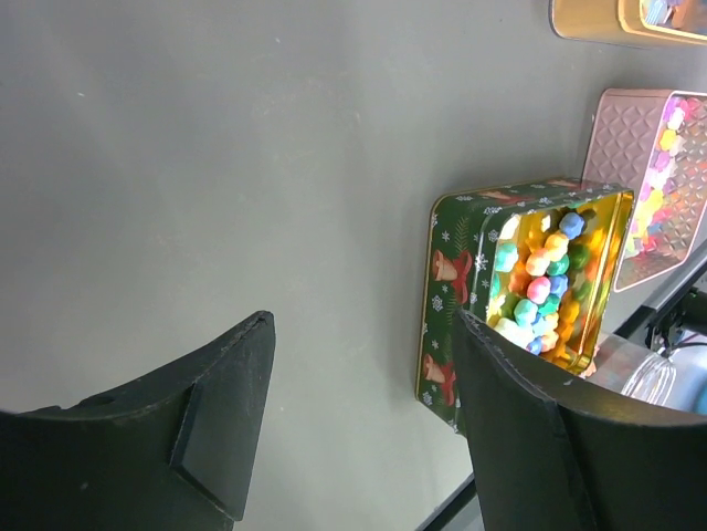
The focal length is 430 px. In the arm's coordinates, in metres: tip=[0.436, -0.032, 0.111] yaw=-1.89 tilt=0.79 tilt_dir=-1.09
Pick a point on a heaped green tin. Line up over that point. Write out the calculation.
Heaped green tin: at (470, 224)
Spot straight below the gripper: (261, 255)
Error right in the image ~ 0.120 m
Error up in the image ~ 0.005 m
Image right, in the arm's axes = (cos(yaw), sin(yaw)) = (cos(-1.89), sin(-1.89)) = (-0.314, -0.949)
Image up, in the arm's axes = (-sin(yaw), cos(yaw)) = (0.949, -0.314)
Move = error right * image right + error up * image up = 0.120 * (-0.314, -0.949) + 0.005 * (0.949, -0.314) = (-0.033, -0.115) m
New position = tip + move = (0.436, -0.032) + (-0.033, -0.115) = (0.403, -0.147) m
Length of the move = sqrt((-0.033)**2 + (-0.115)**2) = 0.120 m
Lined up before moving (within 0.02 m)? 0.120 >= 0.02, so no
